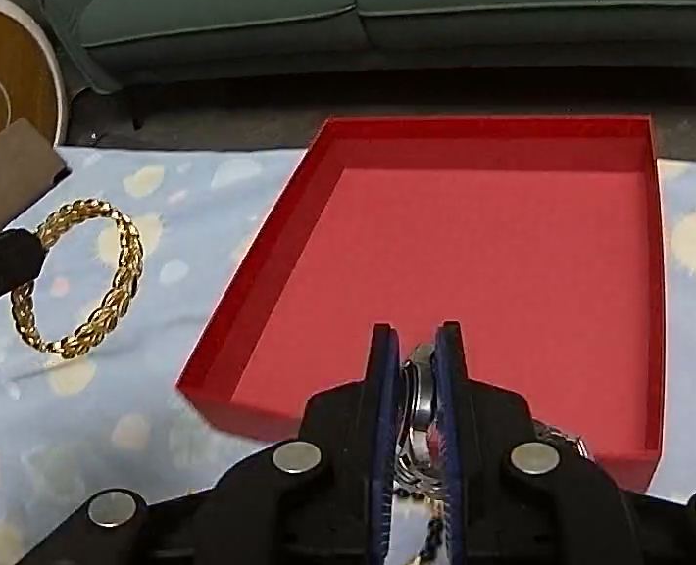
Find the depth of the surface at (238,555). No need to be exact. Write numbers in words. sixty-two millimetres
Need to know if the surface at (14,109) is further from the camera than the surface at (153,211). yep
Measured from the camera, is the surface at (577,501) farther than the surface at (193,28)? nope
